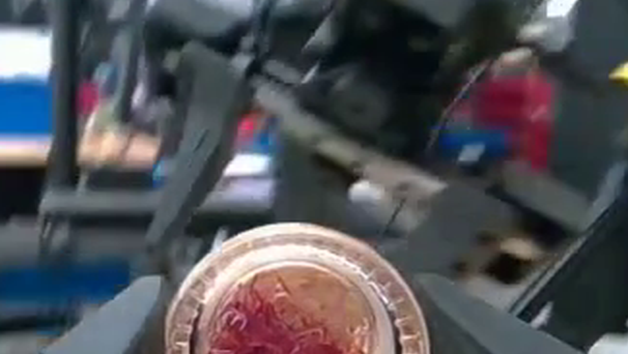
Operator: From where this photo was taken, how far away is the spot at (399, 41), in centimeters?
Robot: 22.6
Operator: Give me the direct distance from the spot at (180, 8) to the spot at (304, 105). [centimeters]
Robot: 6.2
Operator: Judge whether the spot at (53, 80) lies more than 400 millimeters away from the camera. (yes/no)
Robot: Yes
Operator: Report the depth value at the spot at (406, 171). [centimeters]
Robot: 24.7
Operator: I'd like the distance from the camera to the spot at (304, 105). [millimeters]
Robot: 249
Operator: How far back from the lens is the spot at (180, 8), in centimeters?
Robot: 24.4
